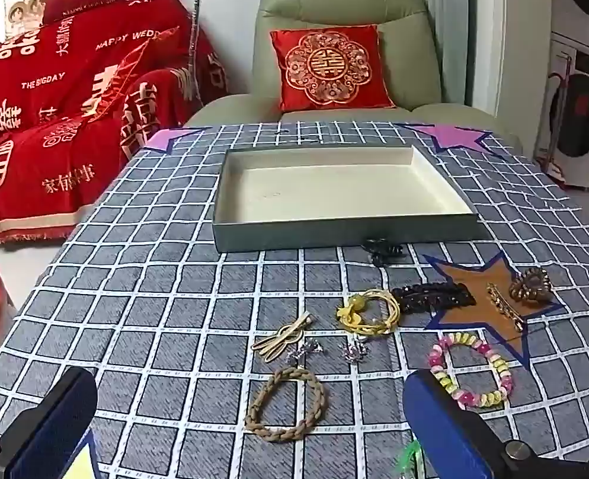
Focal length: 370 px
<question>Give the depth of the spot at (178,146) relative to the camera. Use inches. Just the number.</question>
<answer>25.6</answer>
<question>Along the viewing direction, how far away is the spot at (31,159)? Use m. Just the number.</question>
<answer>1.111</answer>
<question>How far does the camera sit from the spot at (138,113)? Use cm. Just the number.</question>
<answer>105.1</answer>
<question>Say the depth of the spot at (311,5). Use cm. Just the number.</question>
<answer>130.6</answer>
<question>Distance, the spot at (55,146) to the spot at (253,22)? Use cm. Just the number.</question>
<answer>119.4</answer>
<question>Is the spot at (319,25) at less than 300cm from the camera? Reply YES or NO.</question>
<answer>YES</answer>
